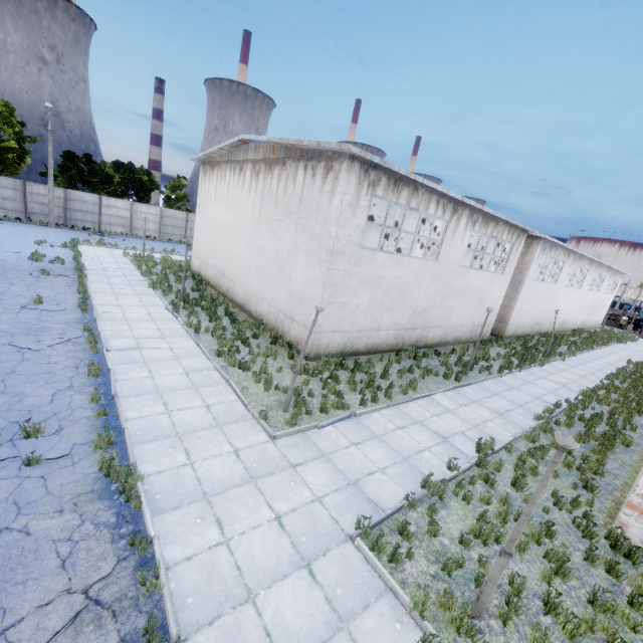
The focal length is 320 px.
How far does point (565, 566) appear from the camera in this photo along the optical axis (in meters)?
6.12

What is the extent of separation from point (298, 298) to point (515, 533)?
10644 mm

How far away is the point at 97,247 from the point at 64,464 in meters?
25.8

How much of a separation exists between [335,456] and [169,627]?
4.62 metres

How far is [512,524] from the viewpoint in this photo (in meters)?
7.21

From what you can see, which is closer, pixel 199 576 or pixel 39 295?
pixel 199 576

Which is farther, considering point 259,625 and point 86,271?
point 86,271

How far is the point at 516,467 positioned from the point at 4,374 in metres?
14.1

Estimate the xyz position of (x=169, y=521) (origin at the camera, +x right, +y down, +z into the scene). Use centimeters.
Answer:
(-266, 350, 561)

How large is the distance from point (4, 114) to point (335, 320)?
3760cm

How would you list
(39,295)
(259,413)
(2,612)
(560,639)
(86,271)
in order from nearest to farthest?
(2,612) < (560,639) < (259,413) < (39,295) < (86,271)

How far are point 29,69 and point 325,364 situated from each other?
113m

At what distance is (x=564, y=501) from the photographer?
7934mm

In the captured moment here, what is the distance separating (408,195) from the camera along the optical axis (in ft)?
44.4

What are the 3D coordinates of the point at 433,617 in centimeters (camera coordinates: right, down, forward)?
(175, 463, 504)

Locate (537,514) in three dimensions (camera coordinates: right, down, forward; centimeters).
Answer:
(514, 461, 767)

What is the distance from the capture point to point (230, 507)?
612cm

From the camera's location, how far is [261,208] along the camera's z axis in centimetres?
1623

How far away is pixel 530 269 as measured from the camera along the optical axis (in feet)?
78.6

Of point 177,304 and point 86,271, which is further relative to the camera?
point 86,271

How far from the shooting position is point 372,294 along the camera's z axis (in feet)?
47.0

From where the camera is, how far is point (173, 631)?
410 centimetres

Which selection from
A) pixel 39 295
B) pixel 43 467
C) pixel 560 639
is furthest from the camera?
pixel 39 295
